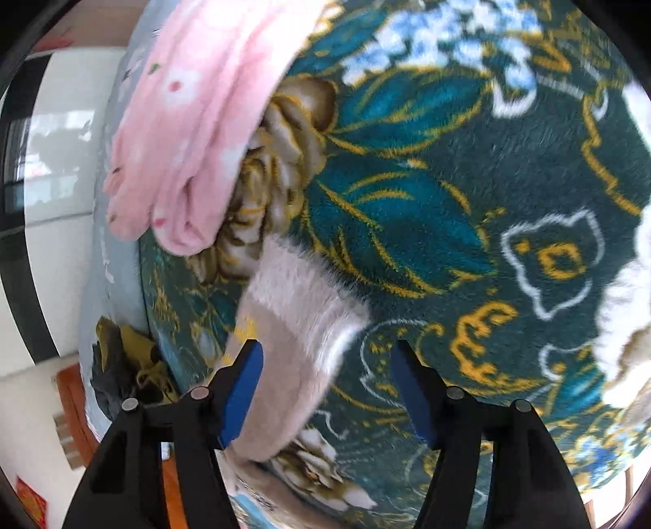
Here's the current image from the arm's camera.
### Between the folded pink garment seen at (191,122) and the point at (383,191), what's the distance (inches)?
Roughly 5.2 inches

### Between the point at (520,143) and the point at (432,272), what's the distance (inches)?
Roughly 3.0 inches

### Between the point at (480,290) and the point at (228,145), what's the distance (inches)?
Roughly 7.1 inches

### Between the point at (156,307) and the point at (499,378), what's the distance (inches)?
Roughly 19.2 inches

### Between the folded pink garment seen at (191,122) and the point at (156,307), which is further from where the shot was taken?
The point at (156,307)

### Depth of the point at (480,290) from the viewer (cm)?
Roughly 9.9 centimetres

